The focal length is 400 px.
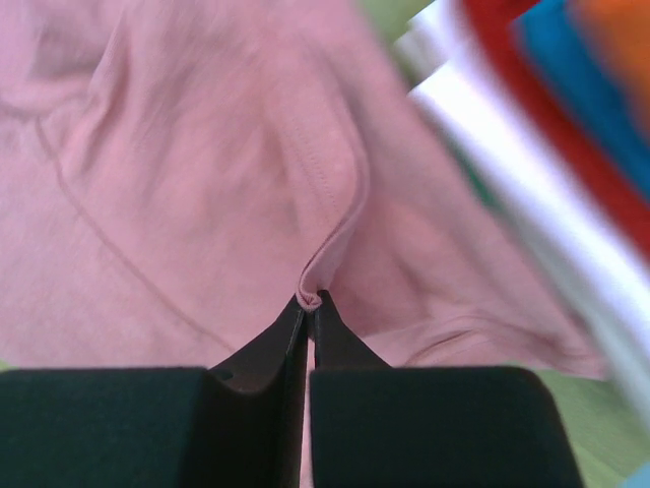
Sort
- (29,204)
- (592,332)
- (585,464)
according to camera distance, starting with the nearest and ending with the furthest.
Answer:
1. (592,332)
2. (29,204)
3. (585,464)

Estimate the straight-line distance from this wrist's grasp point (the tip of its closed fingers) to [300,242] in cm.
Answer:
5.2

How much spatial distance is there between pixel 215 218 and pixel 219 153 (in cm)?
3.1

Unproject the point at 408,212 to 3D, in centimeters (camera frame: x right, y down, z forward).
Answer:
(3.7, -1.5, 18.1)

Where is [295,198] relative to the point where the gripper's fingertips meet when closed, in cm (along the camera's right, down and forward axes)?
(-0.9, -4.1, 3.4)

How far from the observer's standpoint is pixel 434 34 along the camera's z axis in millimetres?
137

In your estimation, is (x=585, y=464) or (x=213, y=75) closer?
(x=213, y=75)

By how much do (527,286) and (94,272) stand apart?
0.199m

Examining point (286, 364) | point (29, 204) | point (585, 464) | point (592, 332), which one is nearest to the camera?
point (286, 364)

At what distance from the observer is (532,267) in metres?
0.160

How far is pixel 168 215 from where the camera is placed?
0.186 m

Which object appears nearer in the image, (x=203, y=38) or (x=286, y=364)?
(x=286, y=364)

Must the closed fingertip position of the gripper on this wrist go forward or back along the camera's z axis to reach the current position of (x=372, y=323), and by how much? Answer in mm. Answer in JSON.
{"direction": "forward", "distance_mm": 50}

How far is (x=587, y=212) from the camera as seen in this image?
0.426ft

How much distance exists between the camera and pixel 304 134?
171 millimetres

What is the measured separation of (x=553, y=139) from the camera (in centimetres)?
12.3

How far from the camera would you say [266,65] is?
0.170 m

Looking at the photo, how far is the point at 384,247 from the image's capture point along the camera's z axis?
0.624 feet

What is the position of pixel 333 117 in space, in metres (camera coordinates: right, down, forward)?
(0.002, -0.054, 0.167)

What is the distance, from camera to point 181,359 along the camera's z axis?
0.208m

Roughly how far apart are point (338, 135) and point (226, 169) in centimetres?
5.3

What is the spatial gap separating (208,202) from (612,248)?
0.161 metres

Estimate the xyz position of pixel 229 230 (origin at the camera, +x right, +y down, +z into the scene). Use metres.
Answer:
(-0.047, -0.008, 0.191)

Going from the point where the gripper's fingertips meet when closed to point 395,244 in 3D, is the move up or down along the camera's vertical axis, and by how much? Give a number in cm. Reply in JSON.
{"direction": "up", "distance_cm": 2.0}

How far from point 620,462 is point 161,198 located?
32.3 cm

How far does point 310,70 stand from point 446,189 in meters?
0.075
